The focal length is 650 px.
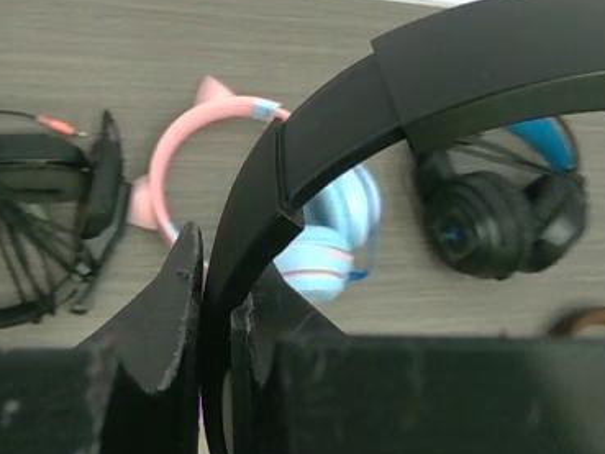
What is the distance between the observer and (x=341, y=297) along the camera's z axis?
611 mm

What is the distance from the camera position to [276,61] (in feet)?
2.156

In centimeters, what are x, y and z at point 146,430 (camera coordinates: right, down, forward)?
(-1.1, 1.5, 4.8)

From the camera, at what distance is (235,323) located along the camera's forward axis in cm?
9.5

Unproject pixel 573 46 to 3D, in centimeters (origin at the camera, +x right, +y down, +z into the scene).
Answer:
(3.1, -2.1, 7.4)

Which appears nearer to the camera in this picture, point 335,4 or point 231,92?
point 231,92

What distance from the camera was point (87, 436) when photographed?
0.032 metres

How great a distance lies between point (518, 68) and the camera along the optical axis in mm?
74

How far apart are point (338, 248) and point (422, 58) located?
0.462 metres

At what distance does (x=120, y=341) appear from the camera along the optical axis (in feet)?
0.279

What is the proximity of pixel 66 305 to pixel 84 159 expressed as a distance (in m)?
0.121

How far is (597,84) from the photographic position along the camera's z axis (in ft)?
0.236

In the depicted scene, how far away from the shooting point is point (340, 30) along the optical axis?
69.9 centimetres

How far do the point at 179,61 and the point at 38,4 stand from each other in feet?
0.478

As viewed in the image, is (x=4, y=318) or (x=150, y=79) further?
(x=150, y=79)

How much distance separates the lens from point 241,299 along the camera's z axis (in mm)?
101

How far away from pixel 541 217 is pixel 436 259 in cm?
10.8

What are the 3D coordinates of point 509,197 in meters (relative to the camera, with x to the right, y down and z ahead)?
(0.181, -0.027, 0.589)

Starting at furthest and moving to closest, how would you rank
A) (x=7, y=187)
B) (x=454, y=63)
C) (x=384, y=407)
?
(x=7, y=187), (x=454, y=63), (x=384, y=407)

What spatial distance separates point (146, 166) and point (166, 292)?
1.598 feet

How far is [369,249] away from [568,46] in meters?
0.564

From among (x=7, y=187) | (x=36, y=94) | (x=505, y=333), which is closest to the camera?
(x=7, y=187)

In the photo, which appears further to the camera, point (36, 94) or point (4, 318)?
point (36, 94)
